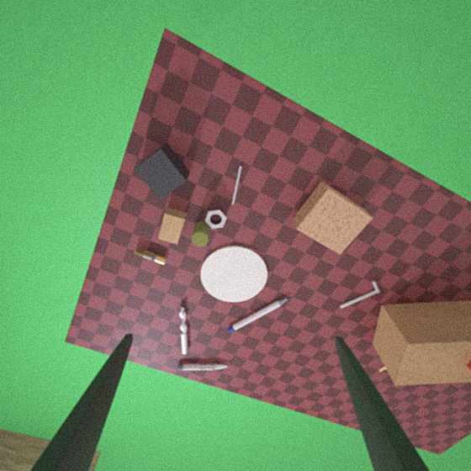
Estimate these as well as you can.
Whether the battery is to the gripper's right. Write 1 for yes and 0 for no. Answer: 0
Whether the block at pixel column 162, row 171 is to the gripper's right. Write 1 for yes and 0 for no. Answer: 0
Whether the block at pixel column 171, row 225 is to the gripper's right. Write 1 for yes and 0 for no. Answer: 0
